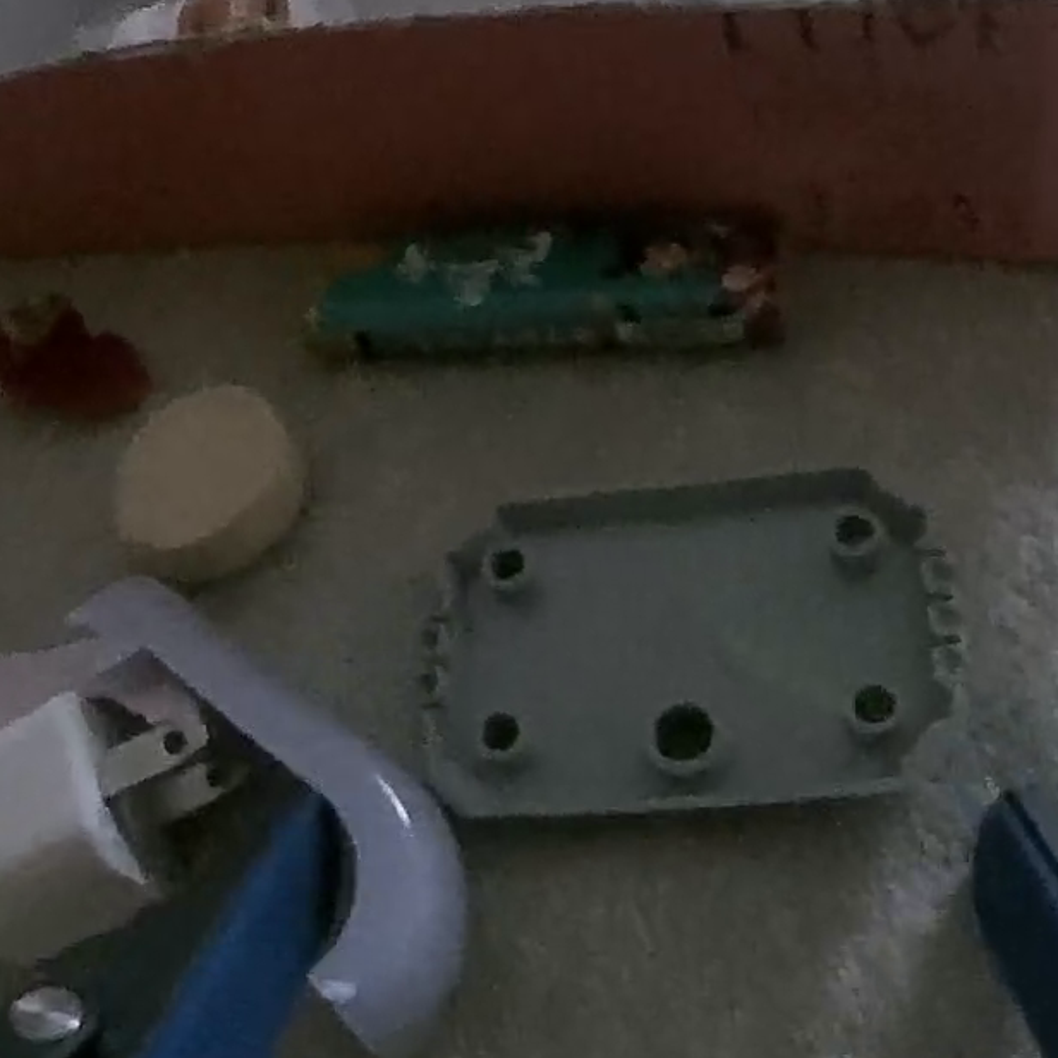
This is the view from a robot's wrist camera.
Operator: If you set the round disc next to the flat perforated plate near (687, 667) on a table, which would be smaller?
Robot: The round disc.
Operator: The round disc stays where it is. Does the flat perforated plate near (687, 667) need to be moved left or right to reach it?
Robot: Left.
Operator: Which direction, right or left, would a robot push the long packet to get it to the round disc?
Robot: Left.
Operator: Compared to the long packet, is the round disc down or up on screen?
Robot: Down.
